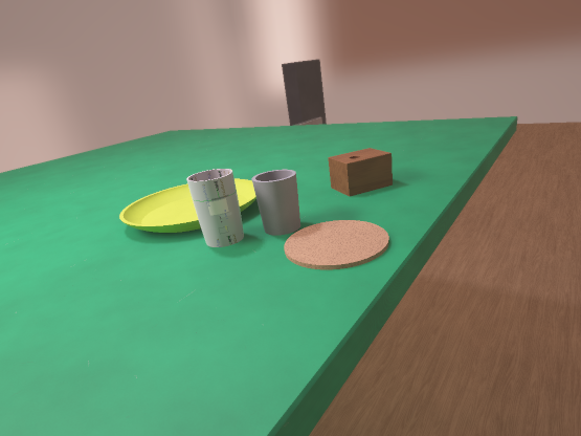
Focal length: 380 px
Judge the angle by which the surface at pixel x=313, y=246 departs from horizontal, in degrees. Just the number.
0
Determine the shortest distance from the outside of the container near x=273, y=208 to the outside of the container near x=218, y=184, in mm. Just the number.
16
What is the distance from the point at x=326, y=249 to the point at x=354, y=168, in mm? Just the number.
156
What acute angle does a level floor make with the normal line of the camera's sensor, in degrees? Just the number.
20
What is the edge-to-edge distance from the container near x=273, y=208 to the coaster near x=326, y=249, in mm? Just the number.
9
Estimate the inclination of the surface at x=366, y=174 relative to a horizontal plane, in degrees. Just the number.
90
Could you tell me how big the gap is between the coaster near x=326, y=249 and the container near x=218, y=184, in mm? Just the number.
51
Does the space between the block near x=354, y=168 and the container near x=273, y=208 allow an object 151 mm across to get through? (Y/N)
N.
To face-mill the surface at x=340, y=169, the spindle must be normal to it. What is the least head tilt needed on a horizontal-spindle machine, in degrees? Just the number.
0
